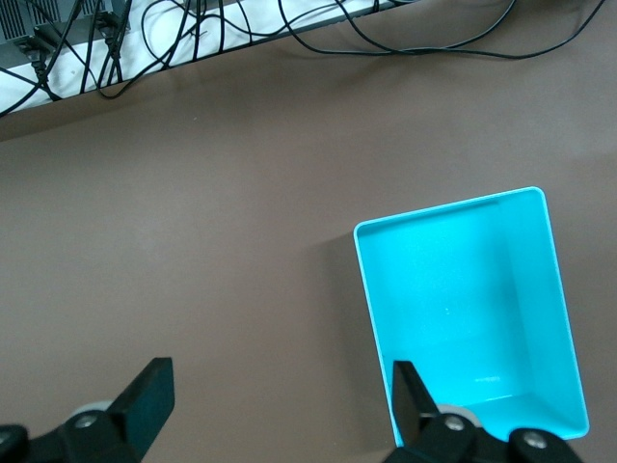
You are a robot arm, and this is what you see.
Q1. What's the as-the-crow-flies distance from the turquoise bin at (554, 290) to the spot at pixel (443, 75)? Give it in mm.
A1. 345 mm

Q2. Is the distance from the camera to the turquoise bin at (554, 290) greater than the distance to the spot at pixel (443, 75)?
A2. No

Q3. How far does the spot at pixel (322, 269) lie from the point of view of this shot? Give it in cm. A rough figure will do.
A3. 57 cm

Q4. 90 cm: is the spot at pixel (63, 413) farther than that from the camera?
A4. No

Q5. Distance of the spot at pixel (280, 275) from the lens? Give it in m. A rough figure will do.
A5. 0.58 m

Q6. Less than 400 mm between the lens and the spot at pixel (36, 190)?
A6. No

